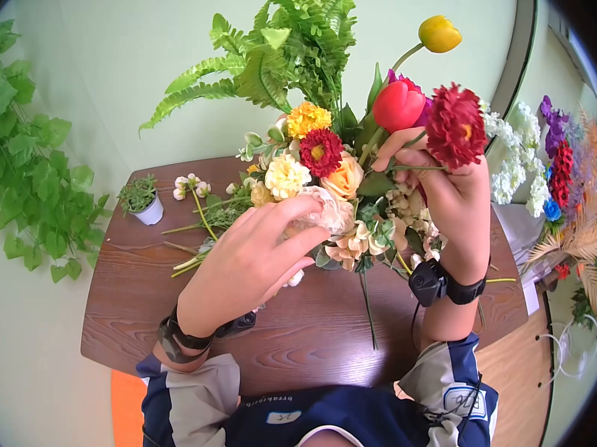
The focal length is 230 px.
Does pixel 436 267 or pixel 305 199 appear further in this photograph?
pixel 436 267

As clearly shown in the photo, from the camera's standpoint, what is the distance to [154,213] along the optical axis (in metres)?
0.474

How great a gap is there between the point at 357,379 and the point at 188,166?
681mm

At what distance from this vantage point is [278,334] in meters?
0.369

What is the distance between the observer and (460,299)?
0.621 feet

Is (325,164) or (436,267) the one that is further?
(436,267)

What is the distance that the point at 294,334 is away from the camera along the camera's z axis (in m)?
0.373

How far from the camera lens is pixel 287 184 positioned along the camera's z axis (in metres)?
0.198

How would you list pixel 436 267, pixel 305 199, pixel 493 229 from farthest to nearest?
pixel 493 229 → pixel 436 267 → pixel 305 199

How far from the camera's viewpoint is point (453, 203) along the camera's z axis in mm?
137

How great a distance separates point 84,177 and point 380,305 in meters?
0.785

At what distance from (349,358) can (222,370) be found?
0.217 meters

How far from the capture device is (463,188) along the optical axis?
0.426 ft

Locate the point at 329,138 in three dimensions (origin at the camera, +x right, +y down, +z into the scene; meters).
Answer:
(0.028, -0.073, 0.188)

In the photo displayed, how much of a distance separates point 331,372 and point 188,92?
44.5 cm

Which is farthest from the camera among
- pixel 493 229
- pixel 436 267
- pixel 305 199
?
pixel 493 229

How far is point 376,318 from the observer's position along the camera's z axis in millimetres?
387

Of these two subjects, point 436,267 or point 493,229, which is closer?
point 436,267

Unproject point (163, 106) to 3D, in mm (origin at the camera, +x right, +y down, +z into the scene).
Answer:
(-115, -104, 157)

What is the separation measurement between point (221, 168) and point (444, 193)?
57.6cm

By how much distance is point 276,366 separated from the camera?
0.340 metres

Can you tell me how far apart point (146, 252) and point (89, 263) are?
294 millimetres

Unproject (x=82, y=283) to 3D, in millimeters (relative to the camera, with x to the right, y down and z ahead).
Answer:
(-829, 229, 567)
